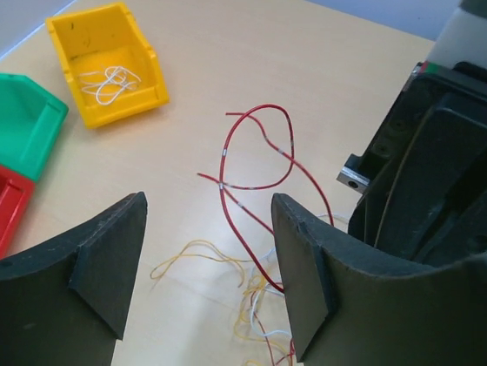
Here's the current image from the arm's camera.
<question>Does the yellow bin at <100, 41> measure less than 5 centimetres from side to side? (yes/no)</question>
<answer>no</answer>
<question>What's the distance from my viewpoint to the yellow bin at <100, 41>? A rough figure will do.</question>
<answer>Depth: 54 centimetres.</answer>
